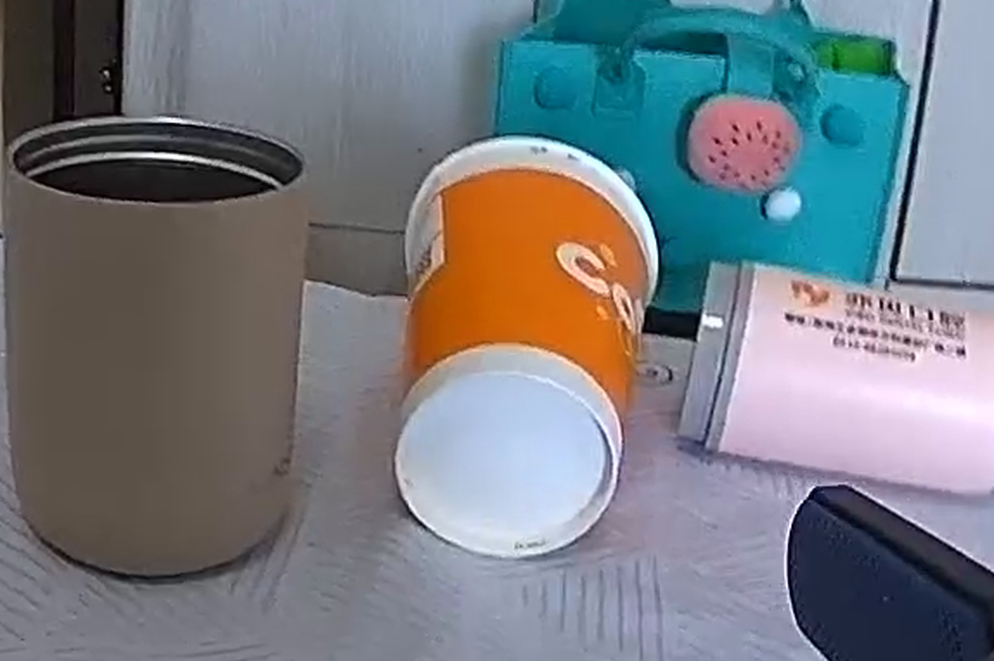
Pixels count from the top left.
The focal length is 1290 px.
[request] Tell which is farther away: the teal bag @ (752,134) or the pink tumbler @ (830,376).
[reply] the teal bag
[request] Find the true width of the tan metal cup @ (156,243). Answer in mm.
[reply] 69 millimeters
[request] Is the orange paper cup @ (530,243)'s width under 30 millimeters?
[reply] no
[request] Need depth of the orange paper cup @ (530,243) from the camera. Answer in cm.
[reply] 37.4 centimeters
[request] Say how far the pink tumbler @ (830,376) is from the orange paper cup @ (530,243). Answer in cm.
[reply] 9.8 centimeters
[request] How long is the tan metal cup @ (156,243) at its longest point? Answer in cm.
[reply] 11.8 centimeters
